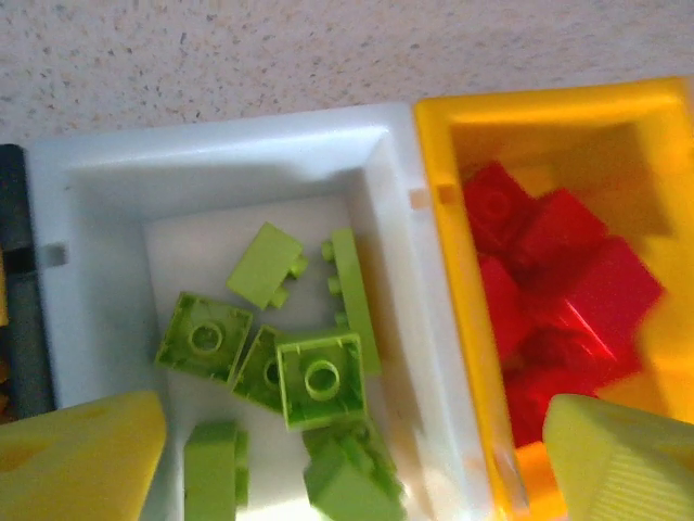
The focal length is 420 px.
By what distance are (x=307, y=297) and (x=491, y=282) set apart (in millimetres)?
86

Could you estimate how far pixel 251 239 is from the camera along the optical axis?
20.4cm

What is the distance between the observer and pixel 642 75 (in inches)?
10.29

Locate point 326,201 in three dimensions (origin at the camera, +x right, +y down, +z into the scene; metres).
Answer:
(-0.010, -0.029, 0.212)

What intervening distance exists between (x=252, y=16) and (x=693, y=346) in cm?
26.0

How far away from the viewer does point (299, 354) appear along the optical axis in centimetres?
16.0

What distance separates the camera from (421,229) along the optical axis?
14.0cm

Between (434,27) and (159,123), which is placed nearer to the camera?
(159,123)

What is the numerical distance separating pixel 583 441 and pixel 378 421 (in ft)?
0.433

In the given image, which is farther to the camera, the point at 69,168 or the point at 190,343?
the point at 190,343

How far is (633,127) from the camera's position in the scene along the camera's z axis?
7.18 inches

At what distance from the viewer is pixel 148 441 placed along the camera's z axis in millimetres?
88

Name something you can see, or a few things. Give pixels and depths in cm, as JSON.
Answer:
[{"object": "red bricks", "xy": [565, 283], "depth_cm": 16.7}, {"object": "yellow-orange bin", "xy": [451, 231], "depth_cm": 14.1}, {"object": "white bin", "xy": [217, 151], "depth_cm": 13.2}, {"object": "lime green bricks", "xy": [321, 380], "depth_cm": 16.3}, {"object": "black bin", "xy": [17, 271], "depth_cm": 11.8}]

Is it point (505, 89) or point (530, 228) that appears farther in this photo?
point (505, 89)

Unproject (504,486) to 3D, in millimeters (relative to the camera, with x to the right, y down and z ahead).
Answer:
(51, 73, 134)

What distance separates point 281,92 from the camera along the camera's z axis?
218 mm

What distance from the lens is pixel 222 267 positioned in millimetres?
200

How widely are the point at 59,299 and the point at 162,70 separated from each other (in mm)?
139
